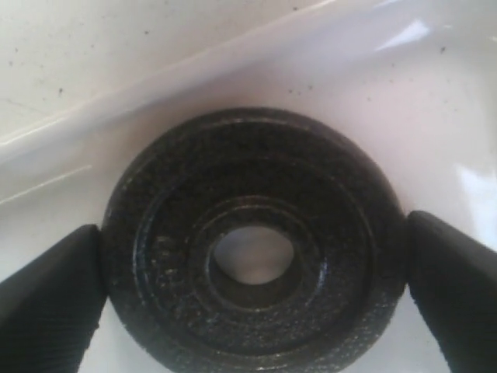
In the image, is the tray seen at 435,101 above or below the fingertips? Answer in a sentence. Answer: The tray seen at 435,101 appears above the fingertips in the image.
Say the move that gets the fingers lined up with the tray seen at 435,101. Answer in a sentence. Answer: The alignment correction needed for the tray seen at 435,101 in the end effector's frame is 5.8 centimetres to the right and 5.0 centimetres up.
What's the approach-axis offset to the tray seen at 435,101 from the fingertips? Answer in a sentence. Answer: Along the gripper's pointing direction, the tray seen at 435,101 lies ahead of the fingertips by 1.5 centimetres.
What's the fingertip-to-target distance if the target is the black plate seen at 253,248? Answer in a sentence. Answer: The straight-line distance between the gripper tips and the black plate seen at 253,248 is 0.7 centimetres.
